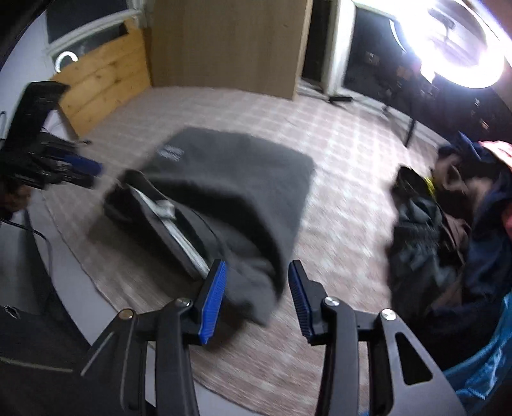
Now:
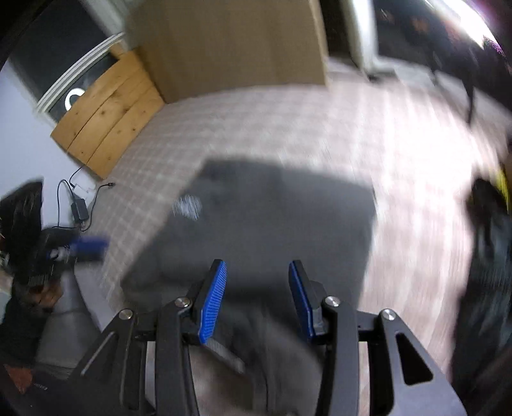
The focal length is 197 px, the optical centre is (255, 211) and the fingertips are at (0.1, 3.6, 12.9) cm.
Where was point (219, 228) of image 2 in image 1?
[197, 166]
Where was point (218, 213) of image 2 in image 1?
[196, 158]
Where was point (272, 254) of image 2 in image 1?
[239, 185]
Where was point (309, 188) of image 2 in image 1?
[270, 150]
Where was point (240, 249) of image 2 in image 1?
[214, 180]
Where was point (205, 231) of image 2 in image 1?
[185, 169]
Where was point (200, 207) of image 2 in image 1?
[182, 152]
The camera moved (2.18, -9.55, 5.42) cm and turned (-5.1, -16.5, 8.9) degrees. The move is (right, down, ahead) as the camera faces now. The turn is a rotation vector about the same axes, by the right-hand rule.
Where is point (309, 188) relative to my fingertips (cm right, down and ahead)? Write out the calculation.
Same point in image 1: (270, 150)
Lens distortion: small
With the camera's turn undone = (270, 150) rotated by (5.1, 16.5, -8.9) degrees = (319, 119)
Shift in y = 119 - 188 = -69 px
Pixels from centre = 119 - 211 = -92 px
Depth = (focal length * move down - pixels from centre * move ahead) / shift = (197 * (-9.55) - (-92) * 5.42) / (-69) = (-1881.35 - (-498.64)) / (-69) = -1382.71 / (-69) = 20.0 cm
Right of the camera = (x - centre x) * depth / focal length = (309 - 255) * 20.0 / 197 = 5.5 cm
Down from the camera = (y - centre y) * depth / focal length = (188 - 211) * 20.0 / 197 = -2.3 cm
From the fingertips = (right, down, depth) - fingertips = (5.5, -2.3, 20.0) - (0.1, 3.6, 12.9) = (5.4, -5.9, 7.1) cm
Would the fingertips close on that exact spot? no
